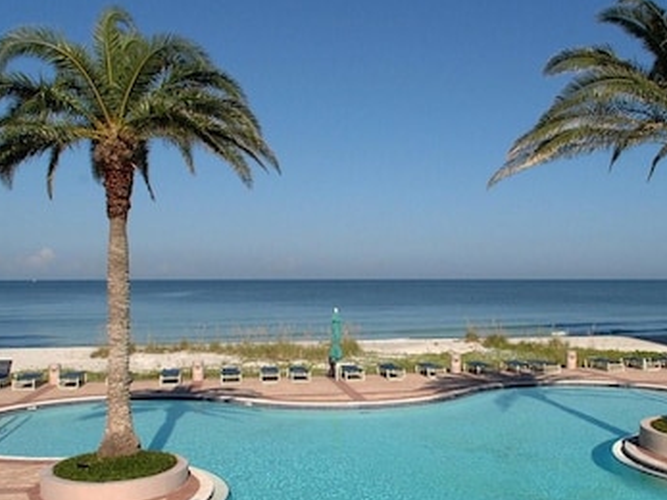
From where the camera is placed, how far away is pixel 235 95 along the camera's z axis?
523 inches

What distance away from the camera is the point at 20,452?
53.4ft

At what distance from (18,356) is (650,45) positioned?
3623 cm

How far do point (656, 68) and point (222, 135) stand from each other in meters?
8.79

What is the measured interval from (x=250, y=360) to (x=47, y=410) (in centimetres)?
1239

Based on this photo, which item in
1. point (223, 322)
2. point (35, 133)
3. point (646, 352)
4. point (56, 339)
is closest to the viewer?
point (35, 133)

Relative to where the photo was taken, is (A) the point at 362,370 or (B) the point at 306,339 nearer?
(A) the point at 362,370

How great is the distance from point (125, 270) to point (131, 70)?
332cm

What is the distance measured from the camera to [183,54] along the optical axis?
12960 mm

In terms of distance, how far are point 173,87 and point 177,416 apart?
1019 cm

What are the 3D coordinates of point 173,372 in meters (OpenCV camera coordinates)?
(-5.26, 4.10, 24.37)

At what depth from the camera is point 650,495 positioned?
12.2 m

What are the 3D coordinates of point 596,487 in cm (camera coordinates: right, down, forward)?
(483, 435, 1266)

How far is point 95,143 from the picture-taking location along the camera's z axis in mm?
13324

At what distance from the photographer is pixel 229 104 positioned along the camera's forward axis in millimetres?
12900

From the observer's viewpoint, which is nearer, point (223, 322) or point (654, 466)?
point (654, 466)

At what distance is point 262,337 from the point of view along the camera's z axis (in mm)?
42929

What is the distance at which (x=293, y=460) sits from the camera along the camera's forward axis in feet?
49.1

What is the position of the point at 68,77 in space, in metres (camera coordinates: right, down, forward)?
(-4.36, -2.81, 12.76)

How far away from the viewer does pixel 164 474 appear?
39.1 ft

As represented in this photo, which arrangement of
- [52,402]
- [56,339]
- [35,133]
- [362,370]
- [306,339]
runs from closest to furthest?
[35,133], [52,402], [362,370], [306,339], [56,339]

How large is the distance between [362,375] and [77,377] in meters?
9.42

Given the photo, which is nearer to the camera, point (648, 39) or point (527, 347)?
point (648, 39)
